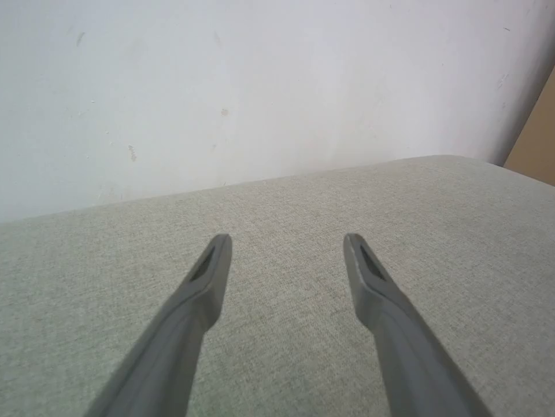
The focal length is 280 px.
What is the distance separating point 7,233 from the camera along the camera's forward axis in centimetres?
20.7

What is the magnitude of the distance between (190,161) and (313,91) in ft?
0.732

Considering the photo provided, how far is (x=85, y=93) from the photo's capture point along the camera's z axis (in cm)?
33.6

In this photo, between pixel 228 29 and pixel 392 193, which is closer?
pixel 392 193

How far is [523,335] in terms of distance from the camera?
14.3 centimetres

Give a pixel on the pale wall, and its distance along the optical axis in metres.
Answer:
(218,87), 0.399 metres

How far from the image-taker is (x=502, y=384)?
0.386 ft

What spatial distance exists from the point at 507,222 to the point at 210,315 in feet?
0.997

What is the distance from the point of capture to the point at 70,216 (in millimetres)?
233

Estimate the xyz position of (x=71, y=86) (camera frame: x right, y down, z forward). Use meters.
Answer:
(-0.226, -0.134, 0.327)

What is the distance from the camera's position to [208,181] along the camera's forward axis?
460 millimetres

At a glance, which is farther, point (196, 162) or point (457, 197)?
point (196, 162)

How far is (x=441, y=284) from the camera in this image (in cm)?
17.4

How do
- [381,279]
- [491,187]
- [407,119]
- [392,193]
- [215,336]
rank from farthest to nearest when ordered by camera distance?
[407,119] > [491,187] > [392,193] > [215,336] > [381,279]

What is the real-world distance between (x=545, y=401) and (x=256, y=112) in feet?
1.414

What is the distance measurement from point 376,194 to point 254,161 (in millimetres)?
243

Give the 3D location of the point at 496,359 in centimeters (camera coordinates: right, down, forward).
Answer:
(11.0, 7.6, 12.9)

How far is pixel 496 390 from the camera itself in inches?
4.54
